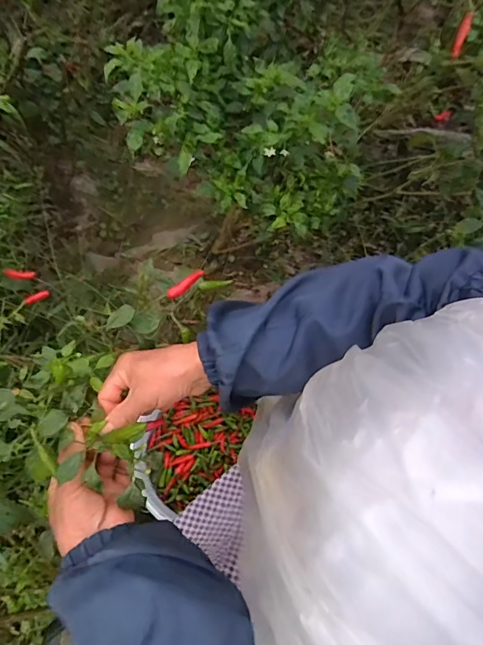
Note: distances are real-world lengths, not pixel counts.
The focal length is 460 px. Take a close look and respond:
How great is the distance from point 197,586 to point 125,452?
4.58 inches

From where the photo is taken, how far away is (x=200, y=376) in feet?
1.369

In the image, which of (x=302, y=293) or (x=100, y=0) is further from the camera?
(x=100, y=0)

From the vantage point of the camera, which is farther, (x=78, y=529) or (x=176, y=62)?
(x=176, y=62)

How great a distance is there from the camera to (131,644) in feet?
1.040

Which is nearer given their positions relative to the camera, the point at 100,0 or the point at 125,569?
the point at 125,569

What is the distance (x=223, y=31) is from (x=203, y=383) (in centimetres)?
50.2

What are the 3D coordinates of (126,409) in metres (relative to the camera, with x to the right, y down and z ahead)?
(-0.103, 0.078, 0.416)

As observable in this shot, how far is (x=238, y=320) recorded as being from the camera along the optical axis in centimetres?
41.3

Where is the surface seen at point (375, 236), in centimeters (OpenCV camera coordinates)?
(36.4, -23.1, 124.0)

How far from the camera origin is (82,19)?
1.461m

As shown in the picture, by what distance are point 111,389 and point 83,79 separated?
0.740m

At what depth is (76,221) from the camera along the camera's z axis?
120.9 centimetres

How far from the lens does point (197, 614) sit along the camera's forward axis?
1.057 ft

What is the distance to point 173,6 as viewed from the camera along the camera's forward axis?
2.065 feet

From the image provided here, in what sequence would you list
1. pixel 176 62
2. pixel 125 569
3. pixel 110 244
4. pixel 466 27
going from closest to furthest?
pixel 125 569 < pixel 466 27 < pixel 176 62 < pixel 110 244

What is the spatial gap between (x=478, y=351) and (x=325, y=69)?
24.98 inches

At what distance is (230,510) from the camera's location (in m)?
0.632

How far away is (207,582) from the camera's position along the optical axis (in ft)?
1.142

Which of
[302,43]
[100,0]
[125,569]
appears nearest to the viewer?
[125,569]

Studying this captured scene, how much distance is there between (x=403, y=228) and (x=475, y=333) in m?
1.141

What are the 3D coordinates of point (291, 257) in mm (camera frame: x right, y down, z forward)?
(132, -168, 1201)

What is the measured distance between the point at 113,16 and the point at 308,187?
1207 mm
